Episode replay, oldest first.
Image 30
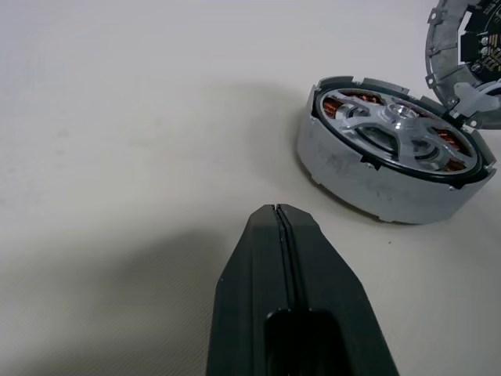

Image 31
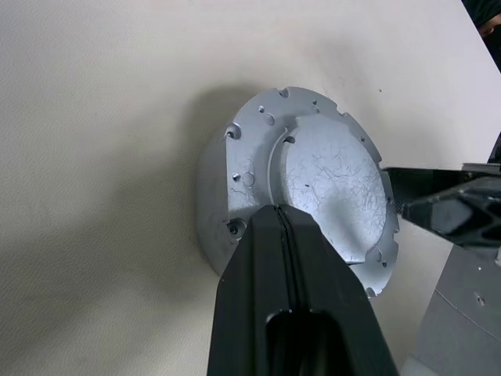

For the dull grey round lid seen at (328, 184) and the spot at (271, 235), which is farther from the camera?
the dull grey round lid seen at (328, 184)

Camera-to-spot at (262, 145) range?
110 millimetres

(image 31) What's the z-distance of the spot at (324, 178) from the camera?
116 millimetres

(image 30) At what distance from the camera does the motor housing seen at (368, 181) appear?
136 millimetres

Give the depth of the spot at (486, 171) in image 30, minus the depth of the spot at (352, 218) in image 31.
31 millimetres

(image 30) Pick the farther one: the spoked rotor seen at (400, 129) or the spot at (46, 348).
the spoked rotor seen at (400, 129)

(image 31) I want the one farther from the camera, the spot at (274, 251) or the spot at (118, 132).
the spot at (118, 132)

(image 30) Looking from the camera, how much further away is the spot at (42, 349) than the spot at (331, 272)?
21 millimetres

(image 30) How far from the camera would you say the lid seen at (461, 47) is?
146 millimetres

